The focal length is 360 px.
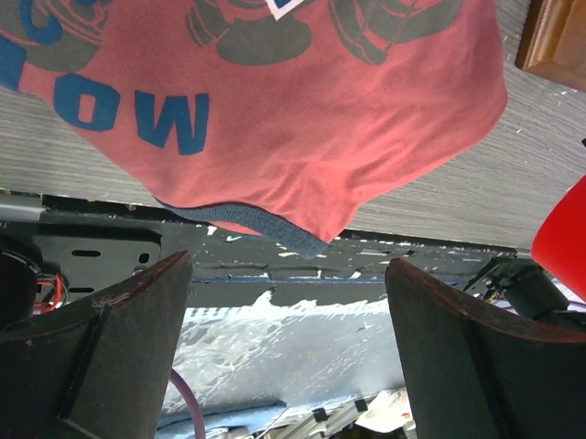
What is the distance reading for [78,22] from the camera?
0.103m

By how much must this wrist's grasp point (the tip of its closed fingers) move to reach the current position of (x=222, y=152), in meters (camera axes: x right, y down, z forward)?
(-0.028, -0.046, 0.004)

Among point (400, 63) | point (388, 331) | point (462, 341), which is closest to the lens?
point (462, 341)

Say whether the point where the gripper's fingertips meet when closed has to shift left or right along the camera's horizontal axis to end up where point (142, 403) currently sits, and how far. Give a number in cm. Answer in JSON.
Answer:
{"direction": "left", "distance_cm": 4.1}

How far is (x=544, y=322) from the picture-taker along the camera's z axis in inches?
18.17

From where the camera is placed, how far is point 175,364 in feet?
1.290

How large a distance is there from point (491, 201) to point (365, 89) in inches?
10.06

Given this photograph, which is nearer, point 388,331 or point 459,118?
point 459,118

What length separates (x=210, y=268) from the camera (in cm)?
28.9

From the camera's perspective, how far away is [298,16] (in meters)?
0.126

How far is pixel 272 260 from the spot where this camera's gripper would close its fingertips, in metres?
0.161

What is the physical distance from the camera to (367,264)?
36.8 cm

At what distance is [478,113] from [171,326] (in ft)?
0.568

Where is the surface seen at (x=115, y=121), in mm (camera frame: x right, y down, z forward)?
(-65, -37, 131)

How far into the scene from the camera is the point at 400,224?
13.08 inches

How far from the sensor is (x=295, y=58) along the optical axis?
13.6 cm

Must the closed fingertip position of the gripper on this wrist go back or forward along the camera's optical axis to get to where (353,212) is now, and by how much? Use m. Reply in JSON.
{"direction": "forward", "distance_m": 0.085}

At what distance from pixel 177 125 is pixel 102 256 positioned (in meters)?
0.142

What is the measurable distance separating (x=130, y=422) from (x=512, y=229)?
1.438 ft

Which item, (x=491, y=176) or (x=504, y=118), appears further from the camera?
(x=491, y=176)

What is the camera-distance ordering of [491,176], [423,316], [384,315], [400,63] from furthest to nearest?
[384,315] → [491,176] → [400,63] → [423,316]

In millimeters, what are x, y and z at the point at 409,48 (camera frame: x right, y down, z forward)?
(50, -74, 152)

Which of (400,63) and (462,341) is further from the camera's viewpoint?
(400,63)

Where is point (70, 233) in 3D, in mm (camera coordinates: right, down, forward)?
(-135, 8, 216)

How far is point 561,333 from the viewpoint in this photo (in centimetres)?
7.0

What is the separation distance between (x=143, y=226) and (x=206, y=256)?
5.7 centimetres

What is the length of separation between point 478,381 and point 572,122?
318mm
